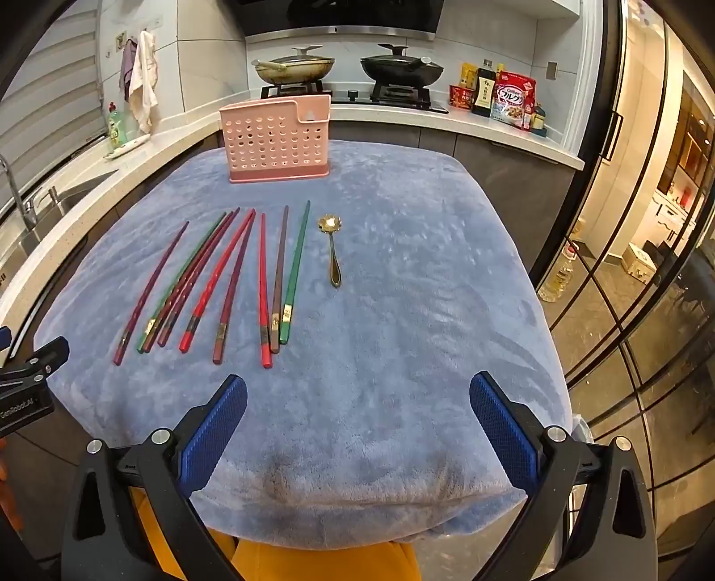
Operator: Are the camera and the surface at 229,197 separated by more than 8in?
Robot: yes
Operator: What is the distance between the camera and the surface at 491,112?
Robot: 85.8cm
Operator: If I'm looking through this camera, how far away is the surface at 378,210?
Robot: 37.8cm
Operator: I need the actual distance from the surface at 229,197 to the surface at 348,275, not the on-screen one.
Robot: 27.1cm
